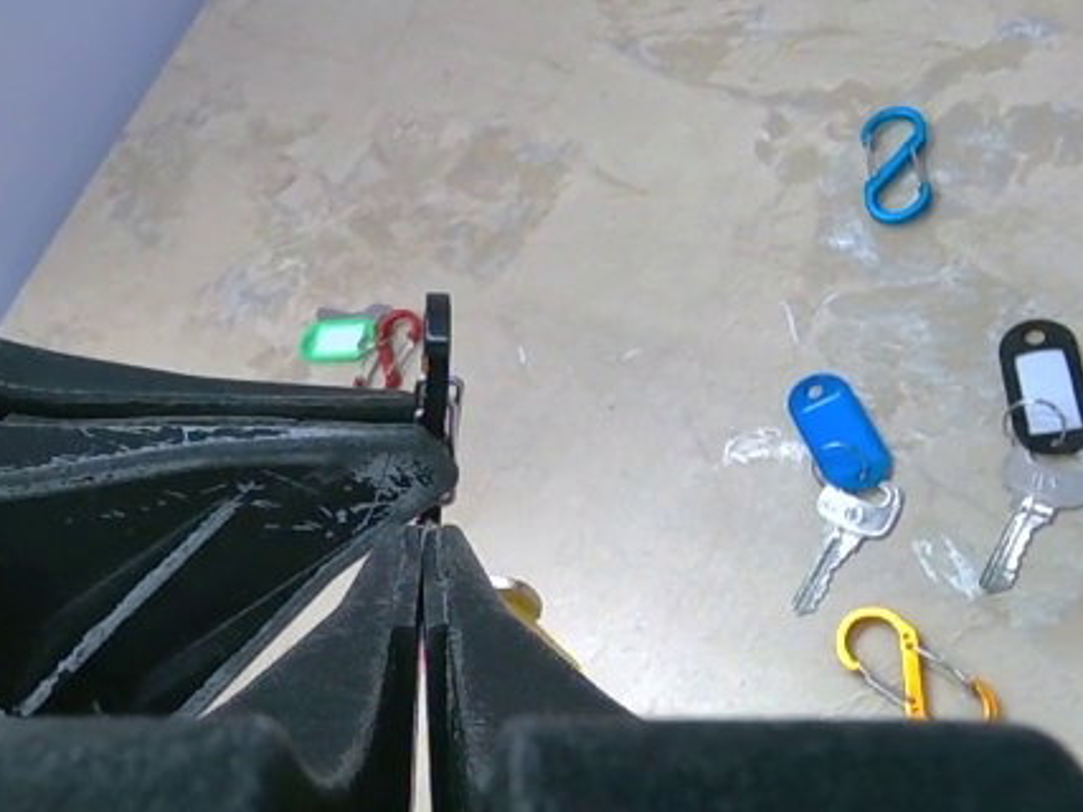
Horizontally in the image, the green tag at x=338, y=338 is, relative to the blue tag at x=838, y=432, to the left.
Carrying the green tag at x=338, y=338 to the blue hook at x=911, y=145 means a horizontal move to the right in the frame.
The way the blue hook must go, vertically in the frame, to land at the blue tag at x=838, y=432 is down.
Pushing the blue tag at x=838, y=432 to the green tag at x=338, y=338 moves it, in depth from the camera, farther
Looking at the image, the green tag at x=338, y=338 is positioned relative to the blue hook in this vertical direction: down.
